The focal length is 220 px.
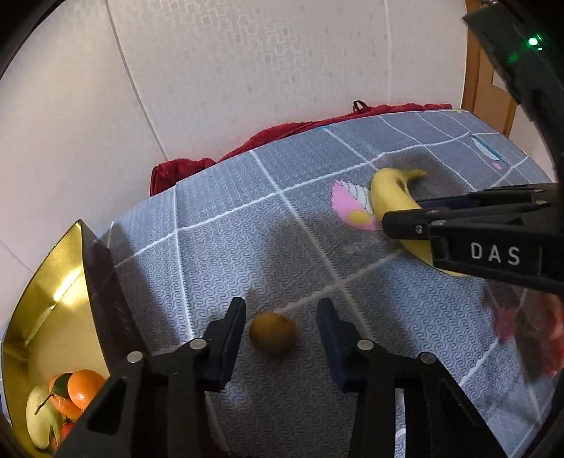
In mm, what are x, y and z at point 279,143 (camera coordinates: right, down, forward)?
(0, -127, 248)

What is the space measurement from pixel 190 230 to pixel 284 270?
0.096m

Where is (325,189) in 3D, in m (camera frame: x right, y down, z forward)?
(0.041, -0.051, 0.187)

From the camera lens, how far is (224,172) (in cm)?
22.9

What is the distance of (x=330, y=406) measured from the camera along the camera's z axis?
9.0cm

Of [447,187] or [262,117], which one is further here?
[262,117]

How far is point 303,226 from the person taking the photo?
0.166m

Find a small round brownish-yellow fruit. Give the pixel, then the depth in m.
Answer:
(272, 333), 0.105 m

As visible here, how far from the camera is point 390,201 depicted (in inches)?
5.40

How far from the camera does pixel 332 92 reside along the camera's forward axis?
10.29 inches

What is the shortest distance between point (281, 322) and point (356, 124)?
11.10 inches

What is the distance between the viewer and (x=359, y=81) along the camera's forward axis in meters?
0.257

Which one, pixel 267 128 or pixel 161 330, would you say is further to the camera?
pixel 267 128

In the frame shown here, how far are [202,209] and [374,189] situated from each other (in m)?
0.156

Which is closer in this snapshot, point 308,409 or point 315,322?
point 308,409

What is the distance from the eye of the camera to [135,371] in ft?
0.178

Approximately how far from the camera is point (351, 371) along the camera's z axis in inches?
2.51

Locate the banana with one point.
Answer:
(384, 197)

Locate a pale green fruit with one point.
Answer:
(39,419)

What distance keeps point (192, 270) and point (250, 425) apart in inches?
4.58
